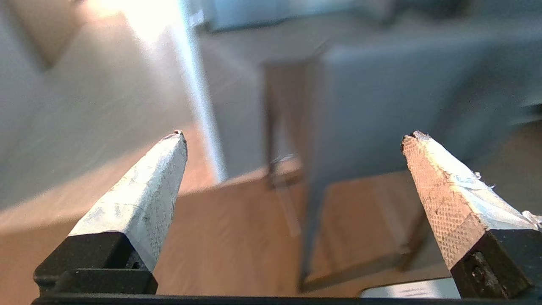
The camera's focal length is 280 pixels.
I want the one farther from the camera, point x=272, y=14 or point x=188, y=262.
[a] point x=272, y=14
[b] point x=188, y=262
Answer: a
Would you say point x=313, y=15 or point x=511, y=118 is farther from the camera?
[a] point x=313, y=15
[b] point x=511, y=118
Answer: a
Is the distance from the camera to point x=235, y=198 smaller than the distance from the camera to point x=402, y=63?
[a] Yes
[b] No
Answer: b
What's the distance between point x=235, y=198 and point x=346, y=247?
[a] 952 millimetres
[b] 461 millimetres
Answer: b
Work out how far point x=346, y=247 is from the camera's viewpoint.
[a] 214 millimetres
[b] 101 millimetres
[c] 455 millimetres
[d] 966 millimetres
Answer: d
